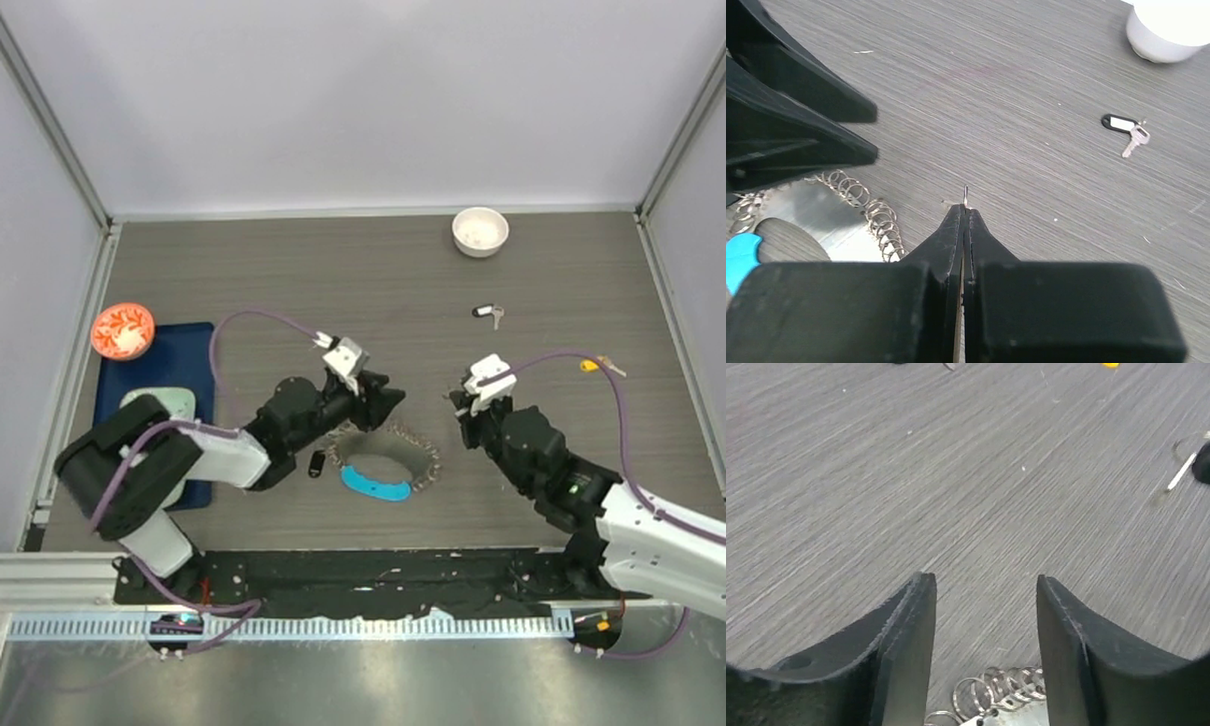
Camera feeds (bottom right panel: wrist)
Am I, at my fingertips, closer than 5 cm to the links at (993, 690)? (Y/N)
N.
